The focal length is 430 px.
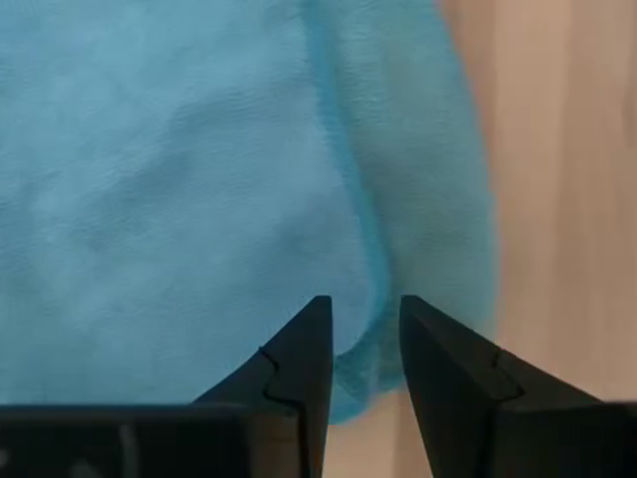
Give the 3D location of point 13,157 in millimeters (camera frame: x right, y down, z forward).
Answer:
(-86, -23, 122)

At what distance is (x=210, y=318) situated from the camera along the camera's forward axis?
0.12 metres

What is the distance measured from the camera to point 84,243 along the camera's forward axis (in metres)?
0.12

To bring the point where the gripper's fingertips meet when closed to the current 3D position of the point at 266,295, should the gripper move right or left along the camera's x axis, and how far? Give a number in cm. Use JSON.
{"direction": "left", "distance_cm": 2.8}

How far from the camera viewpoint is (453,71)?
13.3cm

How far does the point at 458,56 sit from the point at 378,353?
3.78 inches

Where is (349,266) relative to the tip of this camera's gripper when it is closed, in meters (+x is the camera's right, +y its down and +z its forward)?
(-0.004, -0.012, 0.017)

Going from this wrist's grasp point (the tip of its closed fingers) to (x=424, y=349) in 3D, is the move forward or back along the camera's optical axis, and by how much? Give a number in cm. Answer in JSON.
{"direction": "back", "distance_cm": 2.4}

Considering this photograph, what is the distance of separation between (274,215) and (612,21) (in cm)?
13.0

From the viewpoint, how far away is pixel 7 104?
0.401ft

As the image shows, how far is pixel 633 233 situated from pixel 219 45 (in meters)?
0.14

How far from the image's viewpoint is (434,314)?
0.302 ft

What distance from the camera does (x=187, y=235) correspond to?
12.4 cm

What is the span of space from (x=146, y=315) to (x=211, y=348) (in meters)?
0.02

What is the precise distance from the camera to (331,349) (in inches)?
3.42

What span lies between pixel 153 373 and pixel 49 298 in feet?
0.12

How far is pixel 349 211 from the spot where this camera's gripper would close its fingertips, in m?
0.03

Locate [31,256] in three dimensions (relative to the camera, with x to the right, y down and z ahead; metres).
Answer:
(-0.080, 0.005, 0.121)

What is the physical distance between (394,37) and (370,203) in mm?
52

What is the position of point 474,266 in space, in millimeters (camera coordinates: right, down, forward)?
(48, 8, 130)

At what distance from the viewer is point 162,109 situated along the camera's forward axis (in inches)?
4.88

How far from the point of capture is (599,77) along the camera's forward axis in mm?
139
